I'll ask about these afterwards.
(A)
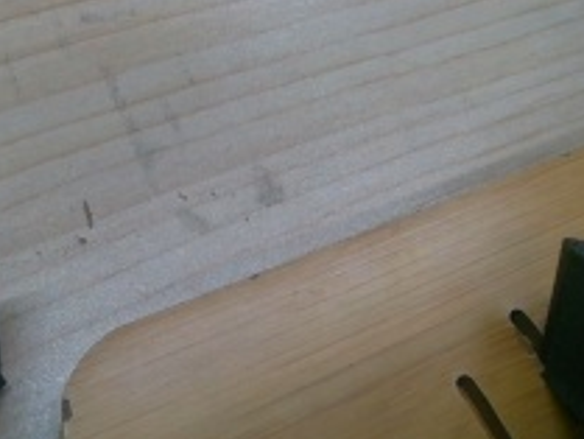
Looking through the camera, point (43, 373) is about 9.5 cm away.
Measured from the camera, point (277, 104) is 13.1 cm away.
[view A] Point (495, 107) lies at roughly 14.4 cm from the camera.
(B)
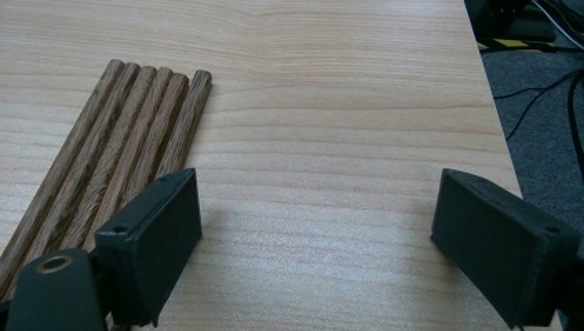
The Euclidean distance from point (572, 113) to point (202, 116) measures 112.0 cm.
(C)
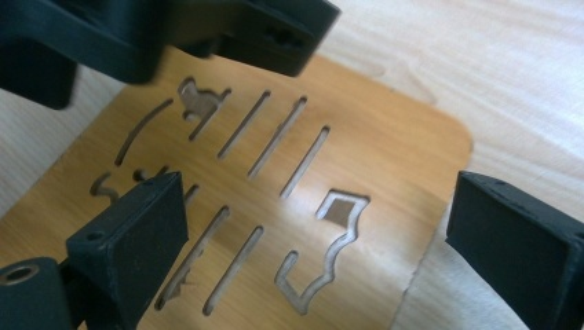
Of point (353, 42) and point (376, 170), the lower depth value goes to point (376, 170).
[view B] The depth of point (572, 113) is 85.2 cm.
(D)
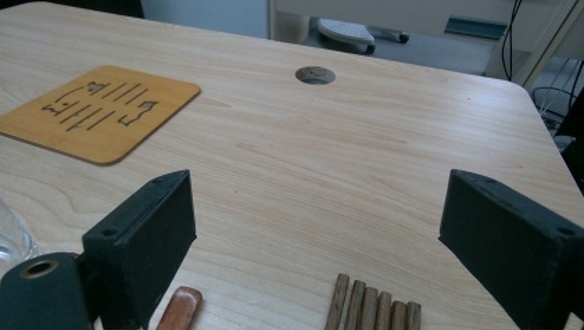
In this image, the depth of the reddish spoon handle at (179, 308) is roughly 15.6 cm.
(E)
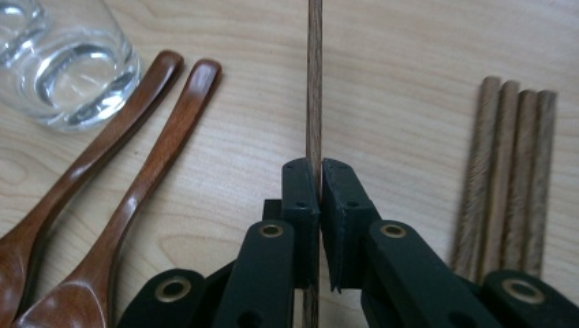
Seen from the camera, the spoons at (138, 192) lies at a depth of 13.1 cm.
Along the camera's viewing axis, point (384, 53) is 16.2 cm out.
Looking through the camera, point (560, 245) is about 11.6 cm away.
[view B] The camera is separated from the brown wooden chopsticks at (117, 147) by 11.0 cm.
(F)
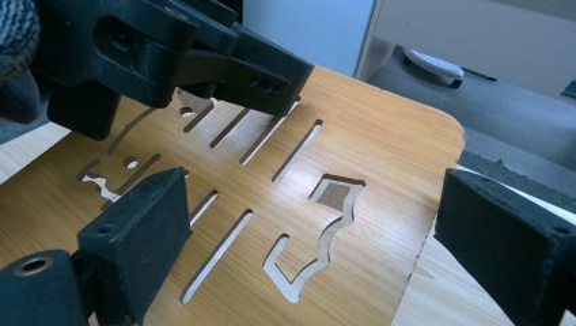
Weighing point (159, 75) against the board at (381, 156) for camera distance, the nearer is point (159, 75).
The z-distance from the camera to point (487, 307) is 27.2 cm.
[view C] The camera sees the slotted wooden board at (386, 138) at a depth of 11.9 cm.
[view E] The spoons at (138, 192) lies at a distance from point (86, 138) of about 5.2 cm.
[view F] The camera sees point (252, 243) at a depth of 8.8 cm.
